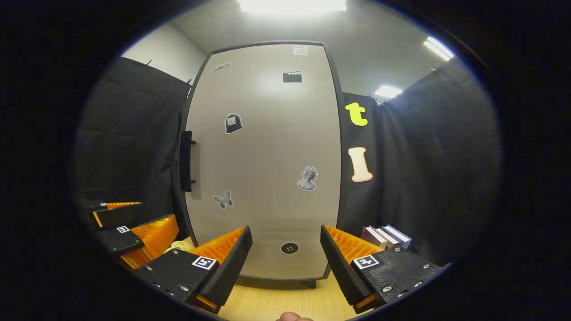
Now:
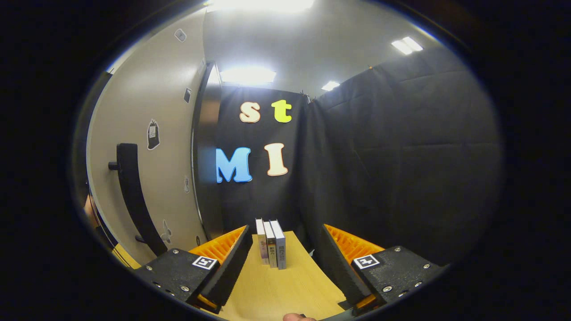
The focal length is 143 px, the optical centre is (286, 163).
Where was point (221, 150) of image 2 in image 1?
hidden
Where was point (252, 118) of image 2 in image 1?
hidden
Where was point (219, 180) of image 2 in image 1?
hidden
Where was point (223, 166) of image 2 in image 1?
hidden
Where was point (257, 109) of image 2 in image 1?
hidden
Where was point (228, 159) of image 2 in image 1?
hidden
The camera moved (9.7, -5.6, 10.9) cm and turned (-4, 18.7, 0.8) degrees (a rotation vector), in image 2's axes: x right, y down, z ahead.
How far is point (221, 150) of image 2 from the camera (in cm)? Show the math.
Match in image 1: hidden, so can't triangulate
Depth by eye ≈ 94.9 cm
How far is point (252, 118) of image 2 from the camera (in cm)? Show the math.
Match in image 1: hidden, so can't triangulate
Depth by eye ≈ 112.7 cm
